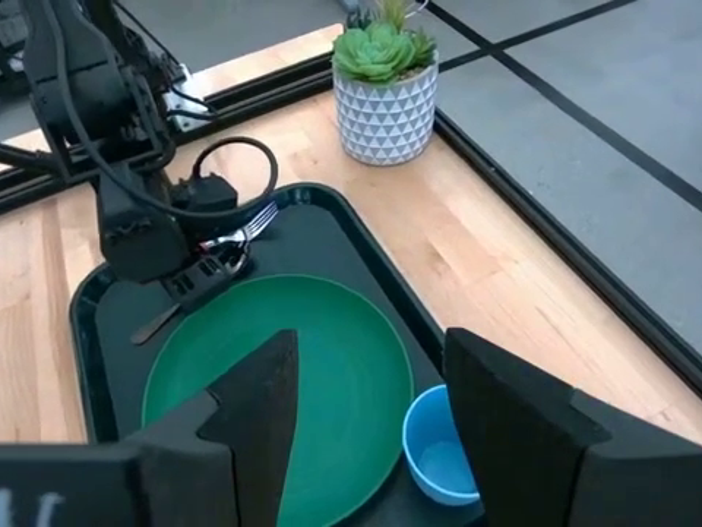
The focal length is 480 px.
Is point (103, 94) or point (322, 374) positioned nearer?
point (103, 94)

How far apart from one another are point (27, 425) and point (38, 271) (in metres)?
0.207

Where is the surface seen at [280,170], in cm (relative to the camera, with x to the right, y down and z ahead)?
(-9.9, -12.9, 65.4)

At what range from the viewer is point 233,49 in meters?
2.389

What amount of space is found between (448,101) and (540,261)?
1.708 m

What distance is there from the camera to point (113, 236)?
0.335 meters

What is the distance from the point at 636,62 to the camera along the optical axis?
7.019 feet

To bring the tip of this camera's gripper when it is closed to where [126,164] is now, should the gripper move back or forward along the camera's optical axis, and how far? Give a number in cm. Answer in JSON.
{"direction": "forward", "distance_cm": 23.7}

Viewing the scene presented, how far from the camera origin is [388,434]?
0.419 meters

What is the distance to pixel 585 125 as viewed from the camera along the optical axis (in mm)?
1923

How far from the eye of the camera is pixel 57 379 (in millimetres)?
486

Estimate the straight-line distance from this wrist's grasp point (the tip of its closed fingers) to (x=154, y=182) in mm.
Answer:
311

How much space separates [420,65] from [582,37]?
7.080 ft

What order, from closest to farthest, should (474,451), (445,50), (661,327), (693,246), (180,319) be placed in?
(474,451) < (661,327) < (180,319) < (693,246) < (445,50)

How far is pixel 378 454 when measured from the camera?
407 mm

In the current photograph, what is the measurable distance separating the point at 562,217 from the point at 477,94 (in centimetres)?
74.2

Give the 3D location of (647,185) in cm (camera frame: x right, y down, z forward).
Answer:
(104.0, -27.6, 172.2)

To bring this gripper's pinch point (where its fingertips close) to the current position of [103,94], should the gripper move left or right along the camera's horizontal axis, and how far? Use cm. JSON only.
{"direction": "left", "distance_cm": 18.2}

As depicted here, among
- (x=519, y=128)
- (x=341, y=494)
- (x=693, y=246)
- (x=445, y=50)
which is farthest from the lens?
(x=445, y=50)

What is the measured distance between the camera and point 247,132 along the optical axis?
27.90 inches

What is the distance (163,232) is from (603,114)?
205.5cm

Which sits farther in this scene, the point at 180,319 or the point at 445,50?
the point at 445,50

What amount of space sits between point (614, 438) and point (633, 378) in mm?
456

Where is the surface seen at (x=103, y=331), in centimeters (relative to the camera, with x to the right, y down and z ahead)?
(-28.2, 7.7, 52.0)

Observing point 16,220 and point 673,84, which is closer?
point 16,220

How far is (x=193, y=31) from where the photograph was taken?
2544 millimetres

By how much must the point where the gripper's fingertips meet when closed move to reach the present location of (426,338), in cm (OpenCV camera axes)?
(7.0, 5.6, 36.8)
